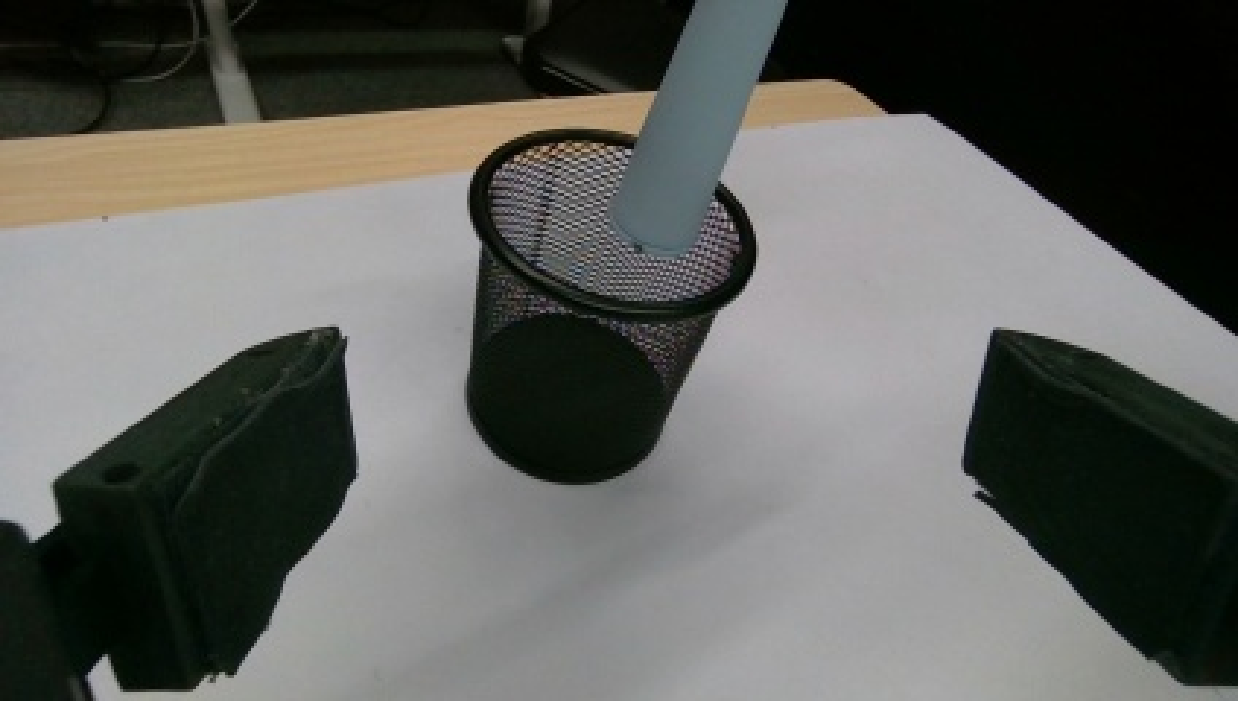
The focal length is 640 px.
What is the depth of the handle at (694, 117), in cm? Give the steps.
Real size ≈ 2.4 cm
Edge pixels: (655, 102), (733, 133)
Apparent size = √((733 - 655)² + (133 - 102)²) = 84 px
Depth = focal length · real size / apparent size = 640 · 2.4 / 84 = 18.3 cm
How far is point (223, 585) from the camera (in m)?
0.062
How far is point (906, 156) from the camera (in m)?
0.491
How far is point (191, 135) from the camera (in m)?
0.354
